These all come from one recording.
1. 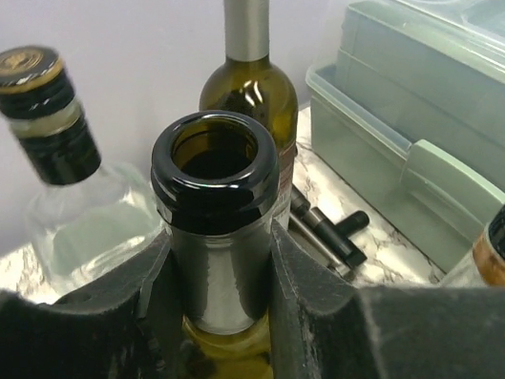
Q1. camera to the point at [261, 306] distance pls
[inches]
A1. 4.7 in

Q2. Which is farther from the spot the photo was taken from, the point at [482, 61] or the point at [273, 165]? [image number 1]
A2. the point at [482, 61]

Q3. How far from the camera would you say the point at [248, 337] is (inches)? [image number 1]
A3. 5.0 in

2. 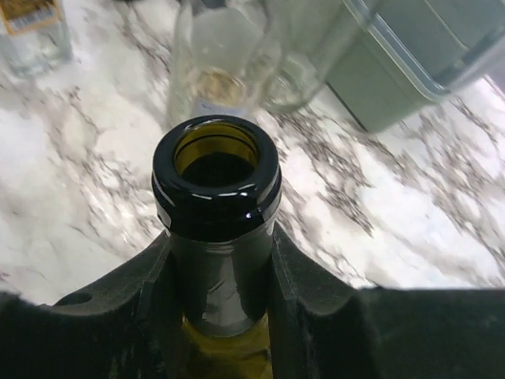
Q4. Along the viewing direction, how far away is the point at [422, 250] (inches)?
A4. 16.5 in

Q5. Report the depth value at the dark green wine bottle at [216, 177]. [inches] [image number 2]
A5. 3.8 in

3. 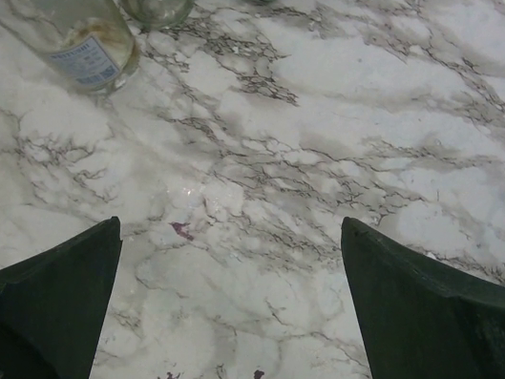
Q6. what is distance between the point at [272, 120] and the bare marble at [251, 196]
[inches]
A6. 3.2 in

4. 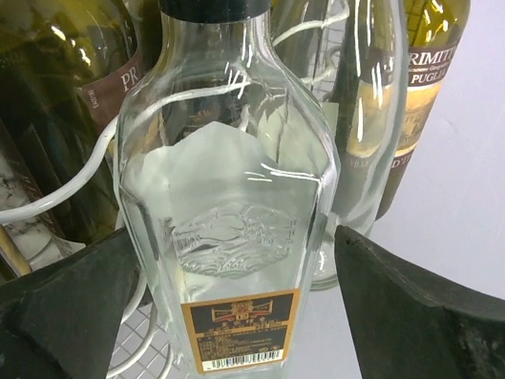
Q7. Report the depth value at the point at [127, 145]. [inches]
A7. 4.2 in

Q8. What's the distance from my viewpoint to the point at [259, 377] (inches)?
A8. 7.6 in

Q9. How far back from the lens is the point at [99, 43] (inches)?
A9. 5.9 in

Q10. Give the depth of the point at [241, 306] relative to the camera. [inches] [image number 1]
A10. 4.5 in

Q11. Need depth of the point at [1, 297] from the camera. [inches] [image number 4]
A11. 3.0 in

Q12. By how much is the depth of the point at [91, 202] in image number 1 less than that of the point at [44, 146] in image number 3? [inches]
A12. 8.3 in

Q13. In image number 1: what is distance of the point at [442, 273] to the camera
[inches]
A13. 15.1 in

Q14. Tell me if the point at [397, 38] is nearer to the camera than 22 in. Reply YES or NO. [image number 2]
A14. YES

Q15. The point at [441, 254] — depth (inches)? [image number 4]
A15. 14.7 in

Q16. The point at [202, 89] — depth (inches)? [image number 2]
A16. 11.5 in

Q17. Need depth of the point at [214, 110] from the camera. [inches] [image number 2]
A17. 12.1 in

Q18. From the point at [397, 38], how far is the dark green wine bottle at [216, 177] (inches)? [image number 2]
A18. 12.6 in

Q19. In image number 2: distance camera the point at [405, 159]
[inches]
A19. 17.9 in

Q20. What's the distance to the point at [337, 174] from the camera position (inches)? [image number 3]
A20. 14.3 in

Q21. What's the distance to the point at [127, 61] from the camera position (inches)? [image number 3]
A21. 14.7 in

